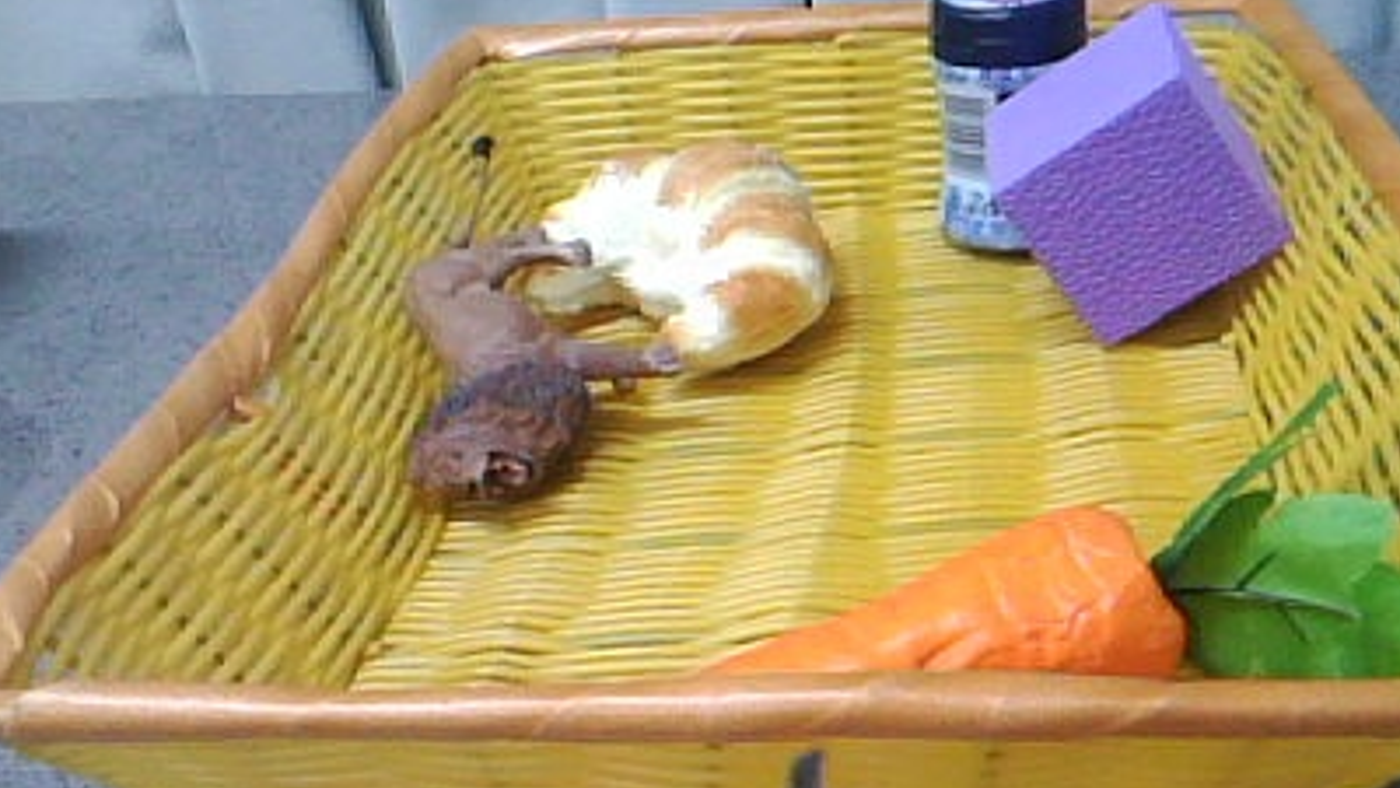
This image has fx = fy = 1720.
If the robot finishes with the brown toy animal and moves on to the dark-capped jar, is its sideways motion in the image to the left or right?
right
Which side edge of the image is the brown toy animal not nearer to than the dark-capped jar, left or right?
right
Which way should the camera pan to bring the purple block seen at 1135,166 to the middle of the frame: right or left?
right
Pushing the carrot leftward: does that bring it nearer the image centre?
yes
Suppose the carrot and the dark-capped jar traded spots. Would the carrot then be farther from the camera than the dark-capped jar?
yes
